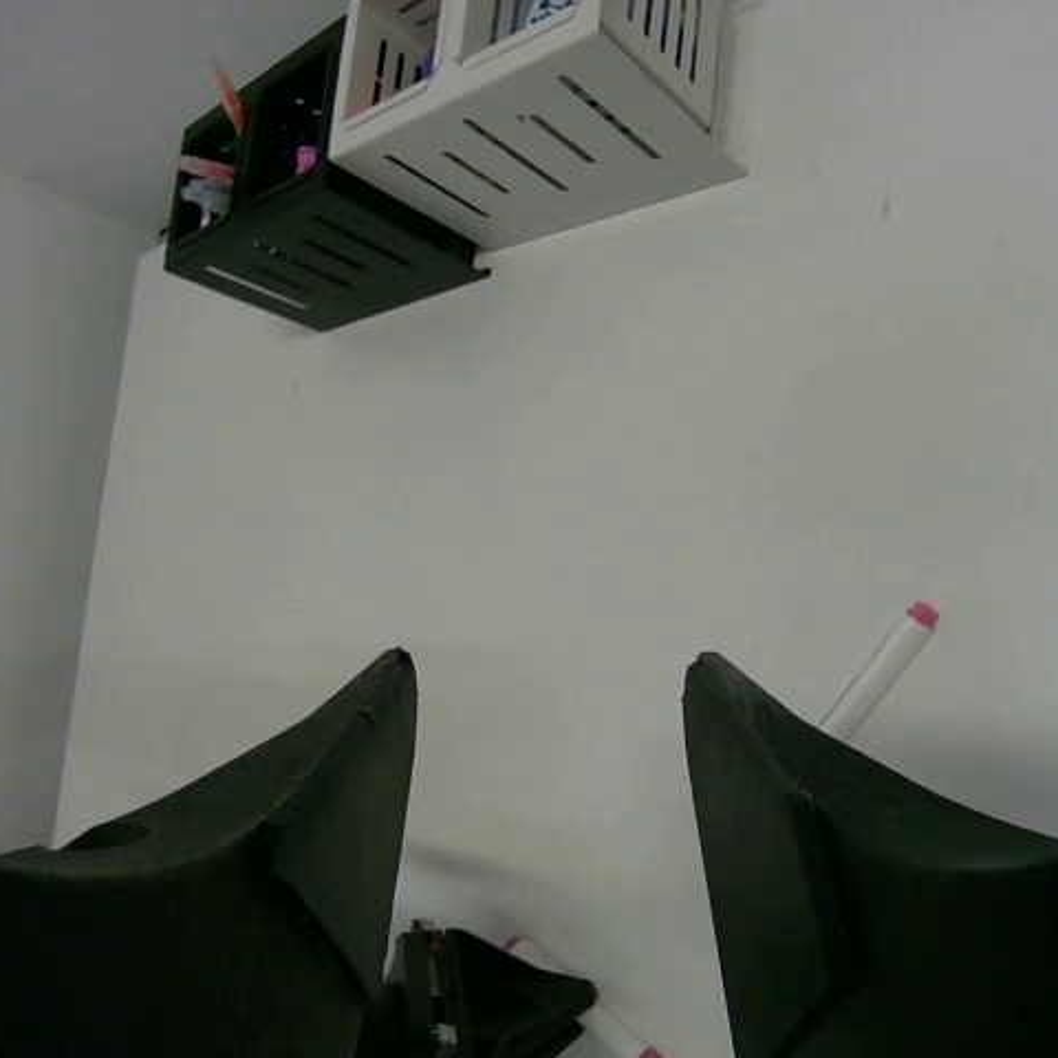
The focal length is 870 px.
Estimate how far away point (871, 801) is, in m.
0.081
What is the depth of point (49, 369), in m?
0.969
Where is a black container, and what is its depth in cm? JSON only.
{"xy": [314, 247], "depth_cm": 53.9}
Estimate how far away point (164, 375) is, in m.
0.862
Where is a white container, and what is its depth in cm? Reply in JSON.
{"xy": [558, 122], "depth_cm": 41.5}
